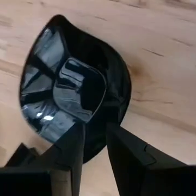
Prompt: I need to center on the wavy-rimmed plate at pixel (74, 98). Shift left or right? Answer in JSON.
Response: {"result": "left"}

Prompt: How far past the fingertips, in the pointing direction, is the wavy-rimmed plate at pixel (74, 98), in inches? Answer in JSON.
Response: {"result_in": 0.8}

